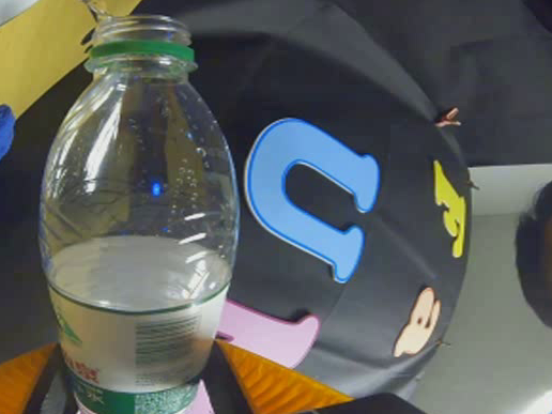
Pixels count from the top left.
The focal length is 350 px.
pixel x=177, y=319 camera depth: 3.8 in
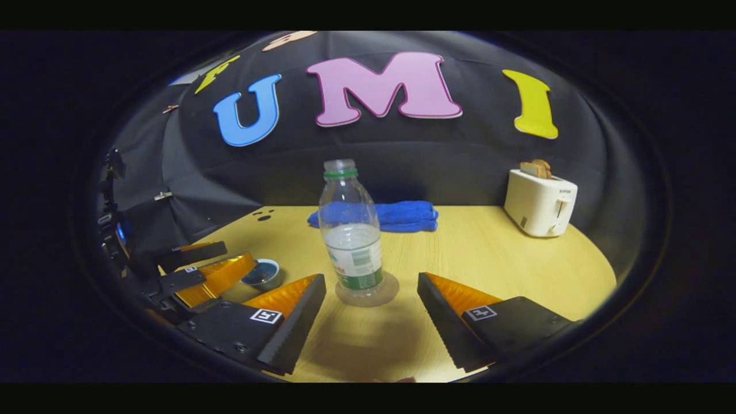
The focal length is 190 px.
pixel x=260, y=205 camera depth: 28.9 in
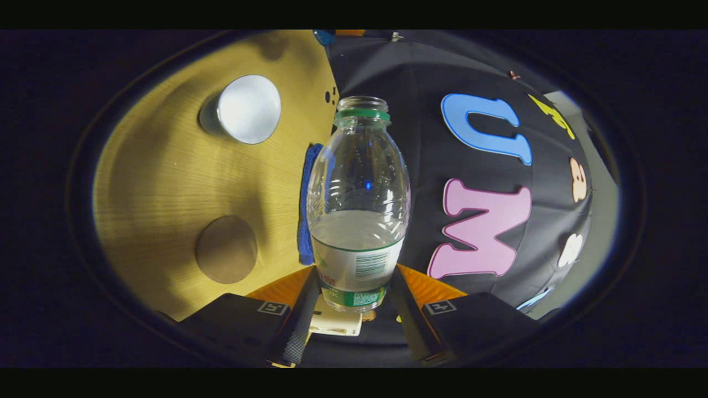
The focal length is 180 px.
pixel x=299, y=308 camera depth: 3.3 in
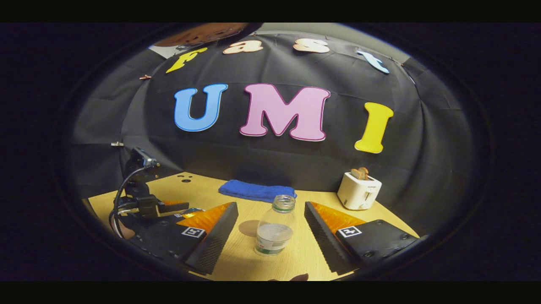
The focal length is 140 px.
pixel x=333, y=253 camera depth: 2.5 in
